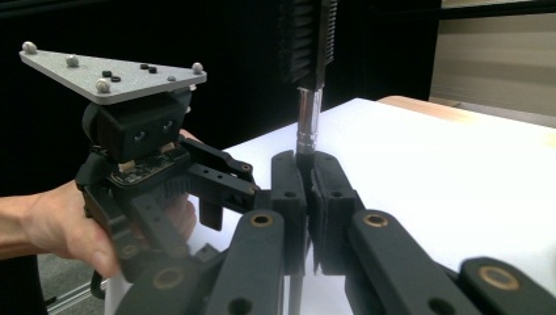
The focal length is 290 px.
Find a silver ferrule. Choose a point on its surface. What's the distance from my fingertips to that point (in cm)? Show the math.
Where the fingertips would meet: pixel (299, 178), depth ≈ 11.2 cm
Silver ferrule: pixel (310, 96), depth ≈ 8.5 cm
Forward = object depth − fingertip depth = 8.5 − 11.2 = -2.7 cm
Right of the fingertips ≈ 0.1 cm
Down from the fingertips ≈ -2.6 cm
Distance = √(forward² + right² + down²) = √((-2.7)² + 0.1² + (-2.6)²) = 3.7 cm
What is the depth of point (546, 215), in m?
0.25
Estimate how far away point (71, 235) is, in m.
0.16
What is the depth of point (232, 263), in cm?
5.6
